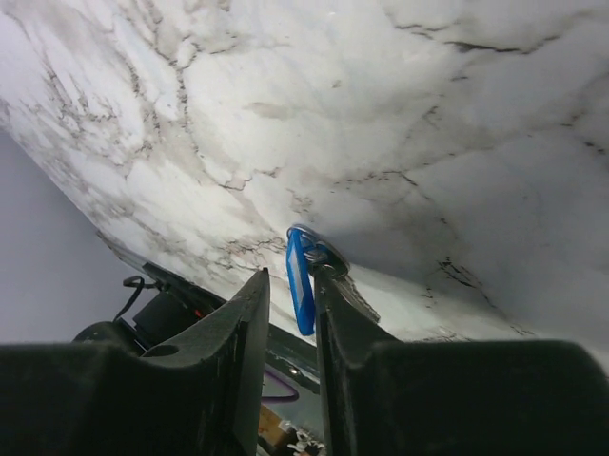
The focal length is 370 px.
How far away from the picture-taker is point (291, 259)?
6.20 inches

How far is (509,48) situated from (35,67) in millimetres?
280

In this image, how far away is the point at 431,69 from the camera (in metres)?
0.076

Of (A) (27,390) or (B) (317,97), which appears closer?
(A) (27,390)

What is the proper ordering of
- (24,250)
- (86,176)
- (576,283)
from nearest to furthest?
1. (576,283)
2. (86,176)
3. (24,250)

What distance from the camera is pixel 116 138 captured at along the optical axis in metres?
0.232

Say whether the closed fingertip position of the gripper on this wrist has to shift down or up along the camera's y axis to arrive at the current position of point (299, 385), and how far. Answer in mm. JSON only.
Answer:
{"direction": "down", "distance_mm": 153}

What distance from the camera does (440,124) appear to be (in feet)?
0.275

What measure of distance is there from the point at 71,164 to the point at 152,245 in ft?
0.377

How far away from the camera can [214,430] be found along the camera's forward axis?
2.51 inches

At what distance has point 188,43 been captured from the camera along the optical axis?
0.120 metres

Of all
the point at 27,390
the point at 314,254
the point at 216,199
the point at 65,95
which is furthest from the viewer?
the point at 65,95

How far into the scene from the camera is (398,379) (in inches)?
1.30

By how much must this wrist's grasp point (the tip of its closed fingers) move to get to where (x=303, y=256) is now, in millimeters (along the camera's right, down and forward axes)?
(4, -9, 9)

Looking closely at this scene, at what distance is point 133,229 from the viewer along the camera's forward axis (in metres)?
0.407

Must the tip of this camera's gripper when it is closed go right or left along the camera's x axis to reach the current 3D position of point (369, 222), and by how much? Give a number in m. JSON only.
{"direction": "right", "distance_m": 0.027}

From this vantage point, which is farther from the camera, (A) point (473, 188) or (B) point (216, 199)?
(B) point (216, 199)

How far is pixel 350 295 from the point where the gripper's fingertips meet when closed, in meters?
0.034

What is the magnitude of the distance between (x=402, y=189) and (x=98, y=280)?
709 millimetres

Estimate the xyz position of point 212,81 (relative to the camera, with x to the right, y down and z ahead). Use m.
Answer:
(-0.032, -0.051, 0.127)

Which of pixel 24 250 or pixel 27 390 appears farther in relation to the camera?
pixel 24 250

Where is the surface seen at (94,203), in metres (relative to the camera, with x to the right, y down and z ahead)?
(-0.262, -0.032, 0.457)

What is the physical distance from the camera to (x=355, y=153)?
0.352 feet

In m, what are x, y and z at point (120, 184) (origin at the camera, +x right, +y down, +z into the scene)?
(-0.154, -0.037, 0.307)

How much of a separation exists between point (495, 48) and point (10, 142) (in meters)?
0.682

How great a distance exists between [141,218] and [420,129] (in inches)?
12.34

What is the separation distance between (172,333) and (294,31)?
41.2 cm
